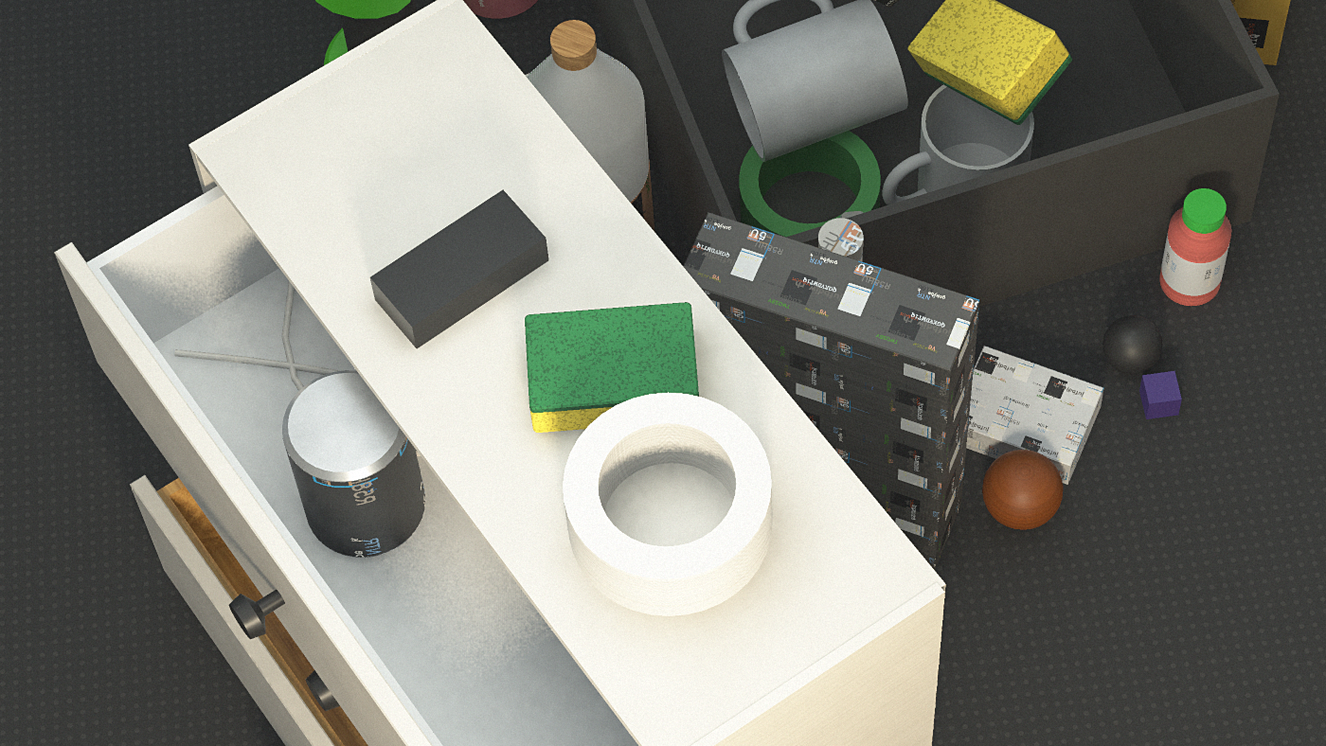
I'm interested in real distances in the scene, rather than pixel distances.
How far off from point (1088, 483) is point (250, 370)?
63.5 cm

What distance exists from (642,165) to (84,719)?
1.800 ft

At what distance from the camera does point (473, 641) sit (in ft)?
6.432

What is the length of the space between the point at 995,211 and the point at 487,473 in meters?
0.581

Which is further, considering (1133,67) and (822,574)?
(1133,67)

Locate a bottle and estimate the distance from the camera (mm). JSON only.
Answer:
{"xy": [1196, 249], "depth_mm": 2337}

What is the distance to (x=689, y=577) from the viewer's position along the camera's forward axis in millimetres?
1766

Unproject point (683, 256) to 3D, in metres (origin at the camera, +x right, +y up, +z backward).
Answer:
(0.015, 0.087, -2.440)

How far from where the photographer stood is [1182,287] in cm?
238.3

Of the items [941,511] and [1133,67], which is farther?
[1133,67]

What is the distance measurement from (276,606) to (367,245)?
219 mm

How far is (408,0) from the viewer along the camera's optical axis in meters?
2.357

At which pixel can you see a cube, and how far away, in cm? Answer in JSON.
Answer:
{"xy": [1160, 395], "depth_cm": 234.1}

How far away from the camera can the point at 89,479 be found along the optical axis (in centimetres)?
236.8

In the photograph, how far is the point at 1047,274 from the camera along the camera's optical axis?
2.401 metres

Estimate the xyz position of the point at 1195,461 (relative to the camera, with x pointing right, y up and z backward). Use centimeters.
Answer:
(38.2, -6.4, -234.0)

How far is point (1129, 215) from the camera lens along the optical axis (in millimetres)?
2366

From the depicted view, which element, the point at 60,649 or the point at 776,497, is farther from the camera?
the point at 60,649

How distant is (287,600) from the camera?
1889 mm
